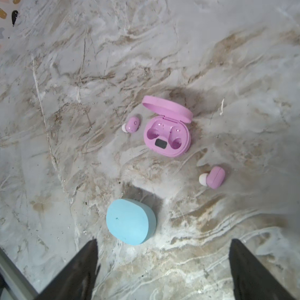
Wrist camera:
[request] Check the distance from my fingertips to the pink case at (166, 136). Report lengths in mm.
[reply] 130 mm
